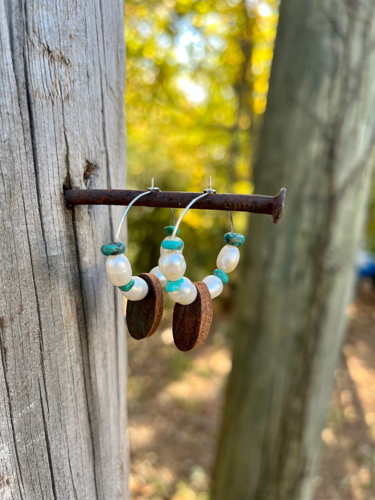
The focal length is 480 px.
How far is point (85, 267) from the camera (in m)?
0.14
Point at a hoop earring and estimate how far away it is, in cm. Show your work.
Pixel: (204, 291)
Edge pixels: (183, 350), (210, 177)
Span in pixels = √((210 - 183)² + (350 - 177)²) = 175 px
Actual span ≈ 5.2 cm
Depth = focal length · actual span / span in pixels = 480 · 5.2 / 175 = 14.3 cm
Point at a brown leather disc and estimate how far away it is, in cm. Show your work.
Pixel: (193, 319)
Edge pixels: (181, 350), (205, 284)
Span in pixels = √((205 - 181)² + (350 - 284)²) = 70 px
Actual span ≈ 2.1 cm
Depth = focal length · actual span / span in pixels = 480 · 2.1 / 70 = 14.4 cm
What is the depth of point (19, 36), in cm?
12.1
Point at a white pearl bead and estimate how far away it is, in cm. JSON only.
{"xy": [118, 269], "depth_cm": 12.7}
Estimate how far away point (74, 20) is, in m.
0.13
